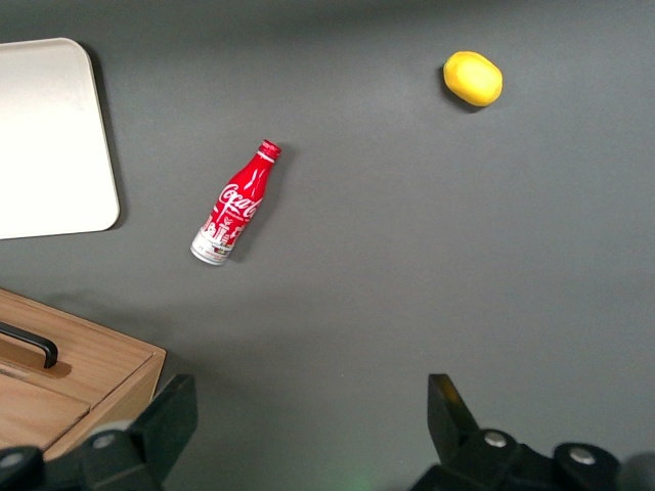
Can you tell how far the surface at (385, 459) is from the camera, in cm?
67.4
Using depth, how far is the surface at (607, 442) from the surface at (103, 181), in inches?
36.0
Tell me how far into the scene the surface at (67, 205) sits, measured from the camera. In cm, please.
59.5
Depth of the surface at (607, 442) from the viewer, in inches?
25.8
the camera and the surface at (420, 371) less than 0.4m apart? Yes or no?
no
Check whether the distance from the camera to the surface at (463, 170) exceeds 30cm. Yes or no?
yes
